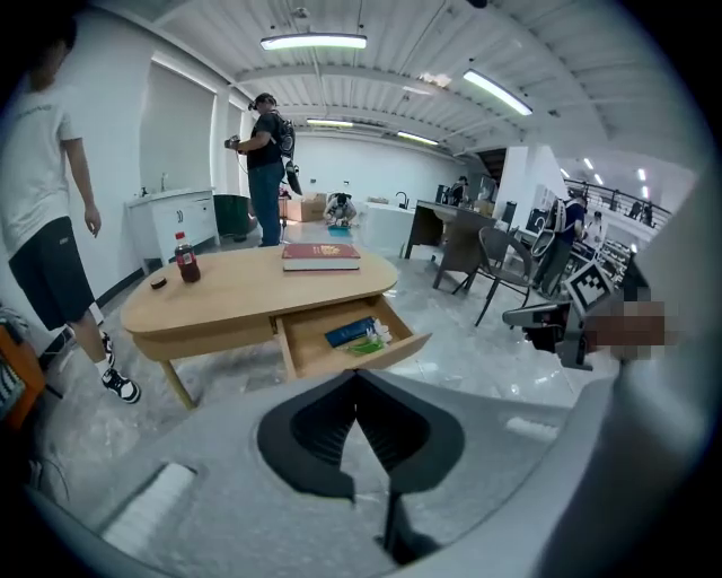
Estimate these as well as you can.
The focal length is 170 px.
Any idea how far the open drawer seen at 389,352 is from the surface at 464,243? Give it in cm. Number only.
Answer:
138.9
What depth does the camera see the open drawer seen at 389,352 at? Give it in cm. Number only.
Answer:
38.2
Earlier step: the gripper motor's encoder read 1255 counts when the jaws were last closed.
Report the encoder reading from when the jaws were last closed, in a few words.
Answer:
1255 counts
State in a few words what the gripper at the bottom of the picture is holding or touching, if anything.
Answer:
Nothing, it's empty
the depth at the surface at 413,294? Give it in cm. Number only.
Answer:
144.1
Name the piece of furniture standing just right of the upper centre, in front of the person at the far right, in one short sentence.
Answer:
It is a chair with armrests.
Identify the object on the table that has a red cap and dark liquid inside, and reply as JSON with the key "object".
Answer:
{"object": "bottle"}
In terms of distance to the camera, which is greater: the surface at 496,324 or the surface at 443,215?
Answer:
surface at 443,215
